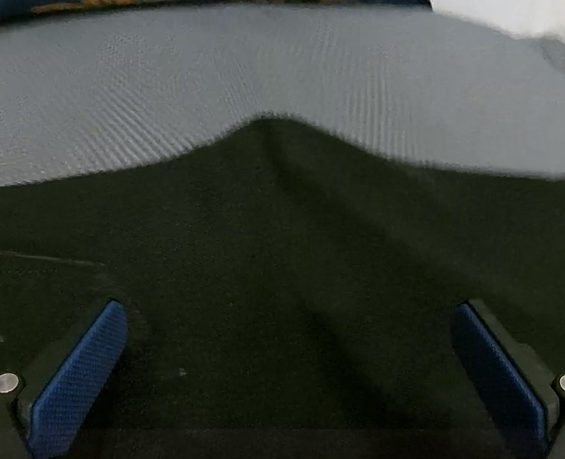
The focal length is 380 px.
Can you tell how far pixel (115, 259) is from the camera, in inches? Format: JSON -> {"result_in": 6.0}
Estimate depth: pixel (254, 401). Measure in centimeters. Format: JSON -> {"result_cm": 12.7}
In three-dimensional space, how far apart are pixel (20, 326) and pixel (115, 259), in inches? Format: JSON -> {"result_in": 2.0}
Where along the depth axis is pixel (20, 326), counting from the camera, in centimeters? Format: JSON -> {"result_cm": 12.1}
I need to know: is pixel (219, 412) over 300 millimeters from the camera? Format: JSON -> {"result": false}
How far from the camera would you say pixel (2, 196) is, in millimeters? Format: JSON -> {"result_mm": 151}
